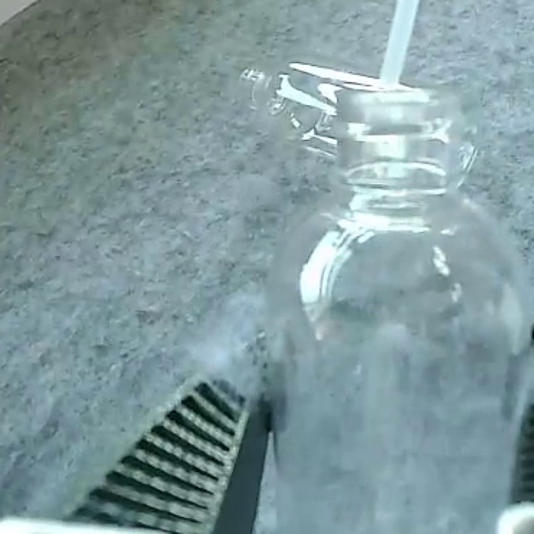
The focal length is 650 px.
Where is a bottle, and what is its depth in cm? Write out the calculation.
Position in the image: (353, 431)
Opposite edges: (268, 338), (528, 338)
Size in the image = 528 - 268 = 260 px
Actual size ≈ 4.5 cm
Distance from the camera = focal length · actual size / size in the image = 650 · 4.5 / 260 = 11.2 cm
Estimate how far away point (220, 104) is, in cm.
32.9
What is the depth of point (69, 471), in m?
0.21
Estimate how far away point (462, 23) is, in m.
0.33
